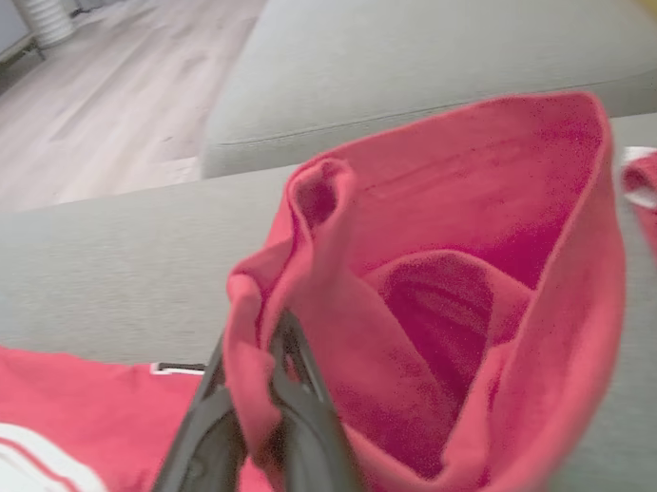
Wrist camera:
Please report the distance between the lens and the garment located at (x=47, y=411). I need it in m. The garment located at (x=47, y=411) sits about 0.224m away.
Give me the depth of point (x=15, y=313). I need it in m. It's roughly 0.322m from the lens.
Which of these two is further from the camera: point (x=54, y=323), point (x=418, y=162)? Point (x=54, y=323).
Identify the one closer to the camera: point (x=62, y=56) or point (x=155, y=287). Going with point (x=155, y=287).
how far is point (x=155, y=287) from the garment located at (x=47, y=411) in real life
I need it in m. Roughly 0.110m.
What distance is point (x=375, y=302) from the camera at? I need it in m. 0.144m, roughly.
